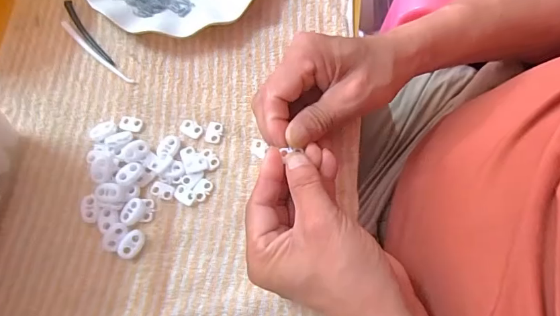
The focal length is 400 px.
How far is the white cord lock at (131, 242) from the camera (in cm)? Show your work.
Edge pixels: (142, 232), (120, 257)
True size ≈ 2.5 cm
Size in the image = sqrt((142 - 120)^2 + (257 - 232)^2) = 33 px
Distance from the camera = focal length * true size / size in the image = 400 * 2.5 / 33 = 30.3 cm
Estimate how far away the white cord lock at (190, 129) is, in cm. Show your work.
Edge pixels: (181, 123), (202, 134)
True size ≈ 2.0 cm
Size in the image = sqrt((202 - 181)^2 + (134 - 123)^2) = 24 px
Distance from the camera = focal length * true size / size in the image = 400 * 2.0 / 24 = 33.3 cm
